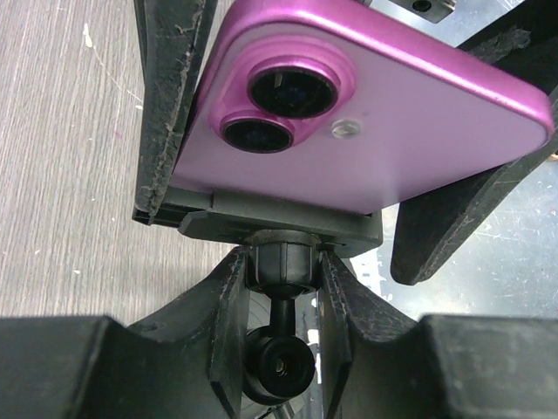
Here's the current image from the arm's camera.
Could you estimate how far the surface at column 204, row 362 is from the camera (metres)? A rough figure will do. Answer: About 0.06 m.
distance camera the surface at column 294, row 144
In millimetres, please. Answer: About 81 mm.
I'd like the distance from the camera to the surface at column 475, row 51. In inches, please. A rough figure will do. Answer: Approximately 4 in.
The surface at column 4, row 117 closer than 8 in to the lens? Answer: no
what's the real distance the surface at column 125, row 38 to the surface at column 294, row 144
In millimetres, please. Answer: I get 367 mm.
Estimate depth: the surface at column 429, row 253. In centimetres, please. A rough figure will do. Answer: The camera is 11 cm from the surface at column 429, row 253.
